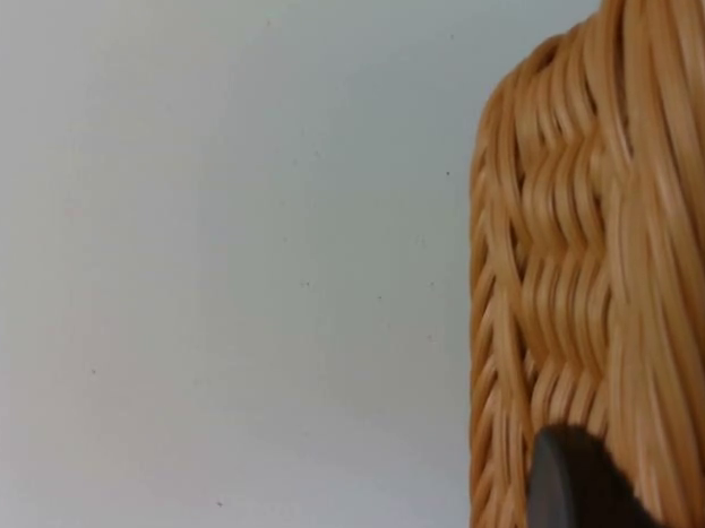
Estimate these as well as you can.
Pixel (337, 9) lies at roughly 31 cm from the camera.
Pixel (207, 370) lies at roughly 27 cm from the camera.
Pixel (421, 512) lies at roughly 30 cm from the camera.
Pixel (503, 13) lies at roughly 34 cm from the camera.
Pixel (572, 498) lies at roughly 9 cm from the camera.
